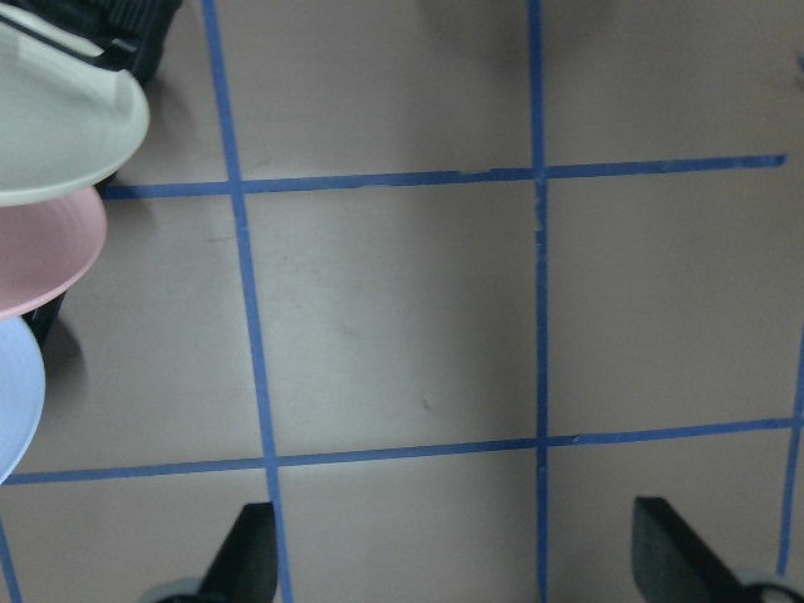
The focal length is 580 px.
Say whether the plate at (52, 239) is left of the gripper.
yes

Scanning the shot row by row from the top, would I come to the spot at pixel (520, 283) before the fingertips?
yes

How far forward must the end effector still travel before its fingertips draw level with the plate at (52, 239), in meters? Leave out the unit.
0.228

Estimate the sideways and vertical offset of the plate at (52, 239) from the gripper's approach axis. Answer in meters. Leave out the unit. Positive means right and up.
[-0.245, 0.074]

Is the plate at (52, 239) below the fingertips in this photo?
no

